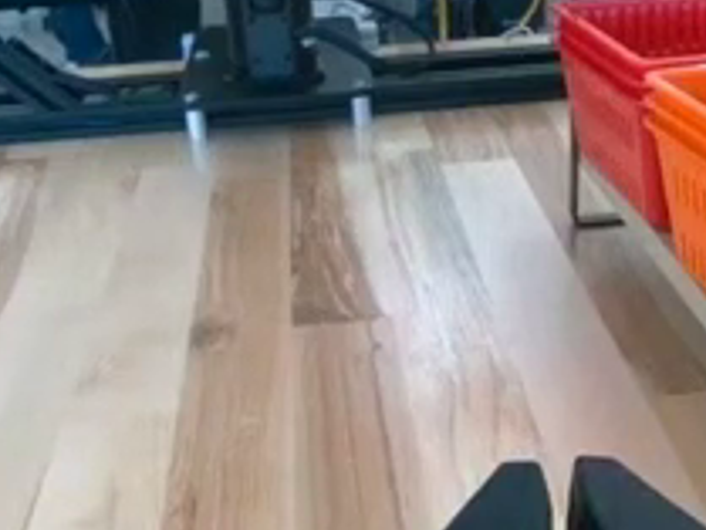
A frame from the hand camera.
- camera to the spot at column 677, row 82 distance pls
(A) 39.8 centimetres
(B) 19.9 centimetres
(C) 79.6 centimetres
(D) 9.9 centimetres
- A
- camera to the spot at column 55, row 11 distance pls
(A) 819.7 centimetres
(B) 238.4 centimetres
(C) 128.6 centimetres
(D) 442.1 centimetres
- C
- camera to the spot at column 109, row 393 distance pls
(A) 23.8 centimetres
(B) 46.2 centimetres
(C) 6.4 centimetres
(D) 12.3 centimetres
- B
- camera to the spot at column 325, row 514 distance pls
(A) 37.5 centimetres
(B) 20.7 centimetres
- A
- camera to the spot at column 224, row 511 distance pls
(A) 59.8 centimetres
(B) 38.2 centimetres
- B
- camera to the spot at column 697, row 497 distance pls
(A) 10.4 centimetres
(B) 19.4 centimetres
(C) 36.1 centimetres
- C
